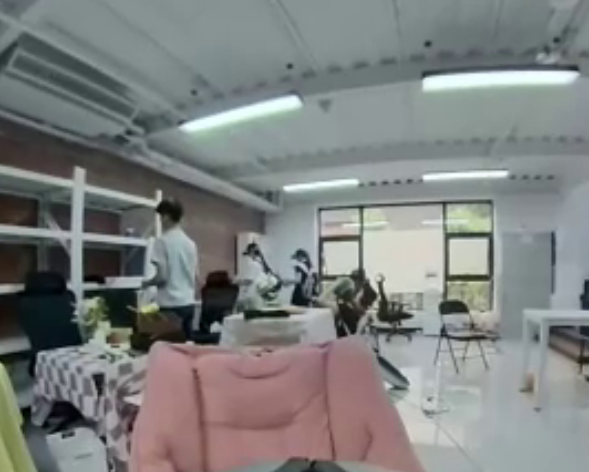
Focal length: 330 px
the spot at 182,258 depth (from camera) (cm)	258
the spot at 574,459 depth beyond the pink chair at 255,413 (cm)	49
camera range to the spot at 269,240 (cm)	568
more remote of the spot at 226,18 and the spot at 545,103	spot at 545,103
